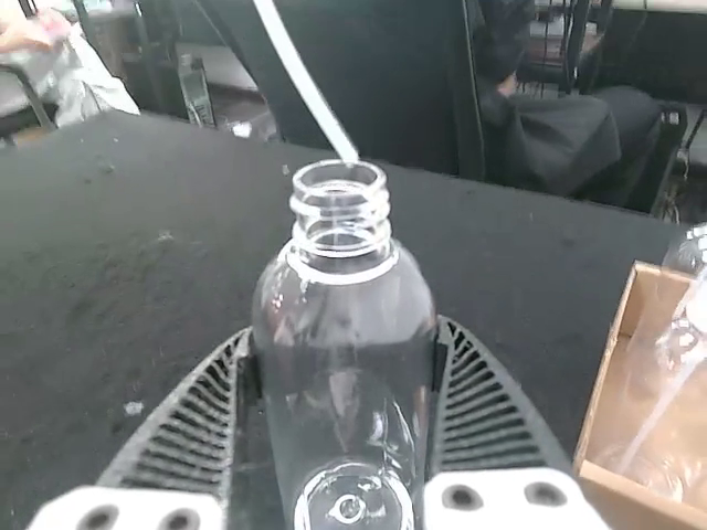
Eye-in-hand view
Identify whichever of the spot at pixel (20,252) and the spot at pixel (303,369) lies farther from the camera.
spot at pixel (20,252)
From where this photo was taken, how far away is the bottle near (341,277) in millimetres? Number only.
109
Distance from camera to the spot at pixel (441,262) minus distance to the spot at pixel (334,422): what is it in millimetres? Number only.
279
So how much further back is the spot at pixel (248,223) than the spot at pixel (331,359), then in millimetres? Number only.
349
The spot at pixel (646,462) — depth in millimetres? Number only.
248
